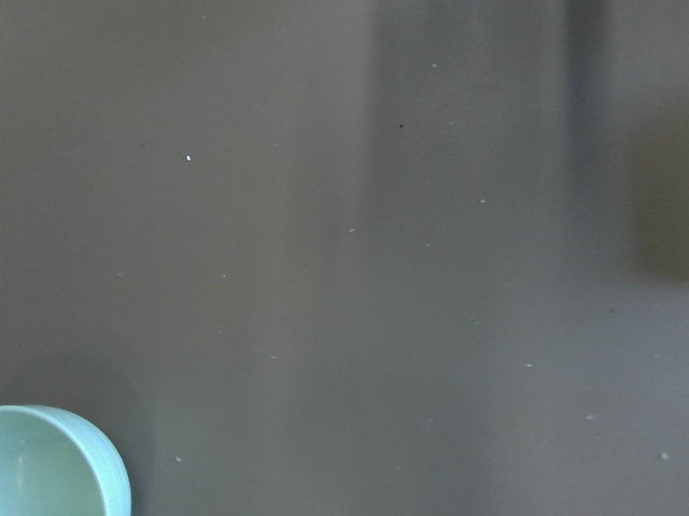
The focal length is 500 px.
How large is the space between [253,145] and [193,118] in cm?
5.0

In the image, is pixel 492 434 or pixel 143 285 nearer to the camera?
pixel 492 434

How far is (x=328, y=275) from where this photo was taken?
1.057 ft

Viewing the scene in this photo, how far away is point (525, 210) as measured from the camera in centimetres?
30.1

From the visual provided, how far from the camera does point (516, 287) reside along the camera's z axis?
0.299 m

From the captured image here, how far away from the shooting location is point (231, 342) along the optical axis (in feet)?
1.088

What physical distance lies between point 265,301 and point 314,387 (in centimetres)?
6.5

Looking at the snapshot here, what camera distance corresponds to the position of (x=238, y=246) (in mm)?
335

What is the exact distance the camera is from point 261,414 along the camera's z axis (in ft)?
1.064

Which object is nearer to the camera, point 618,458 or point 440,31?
point 618,458

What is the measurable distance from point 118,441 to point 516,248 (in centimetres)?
29.5

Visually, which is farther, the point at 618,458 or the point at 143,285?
the point at 143,285

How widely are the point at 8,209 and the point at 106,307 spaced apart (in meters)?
0.113

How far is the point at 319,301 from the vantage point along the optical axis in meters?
0.322

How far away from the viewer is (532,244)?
0.982 feet

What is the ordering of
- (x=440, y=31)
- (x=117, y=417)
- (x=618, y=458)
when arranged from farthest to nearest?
(x=117, y=417)
(x=440, y=31)
(x=618, y=458)

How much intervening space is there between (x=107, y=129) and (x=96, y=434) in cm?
21.4

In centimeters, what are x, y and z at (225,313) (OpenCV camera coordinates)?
(-8.1, 3.8, 33.4)

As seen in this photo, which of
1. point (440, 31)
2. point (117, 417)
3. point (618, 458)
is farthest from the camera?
point (117, 417)

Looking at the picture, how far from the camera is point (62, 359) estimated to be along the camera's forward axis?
14.00 inches

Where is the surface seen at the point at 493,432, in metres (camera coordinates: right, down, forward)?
(0.088, 0.105, 0.296)

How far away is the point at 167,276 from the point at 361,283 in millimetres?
136

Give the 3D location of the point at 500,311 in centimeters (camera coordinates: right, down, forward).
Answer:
(9.3, 3.3, 30.0)
